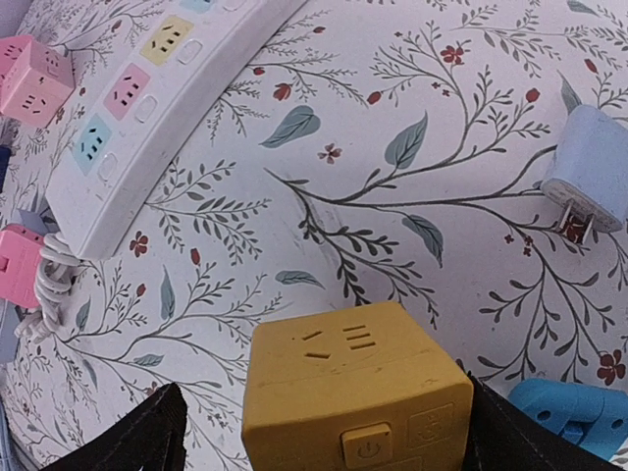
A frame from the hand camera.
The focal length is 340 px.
(1) Would a coin placed midway between the pink cube at pixel (37, 95) and the white plug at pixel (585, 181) be on the left of the white plug in the photo?
Solution: yes
(2) If a curtain were drawn across the photo starting from the right edge, would the white plug be hidden before the centre is?
Solution: yes
(3) If the pink cube at pixel (37, 95) were slid straight toward the yellow plastic cube adapter, would it move right or left across the image?
Solution: right
(4) Switching sharp focus from the pink cube at pixel (37, 95) to the yellow plastic cube adapter, should the focus distance move farther or nearer?
Solution: nearer
(5) If the lens is focused on the yellow plastic cube adapter, should I tell the photographer to turn the focus nearer or farther to sharpen the pink cube at pixel (37, 95)?
Solution: farther
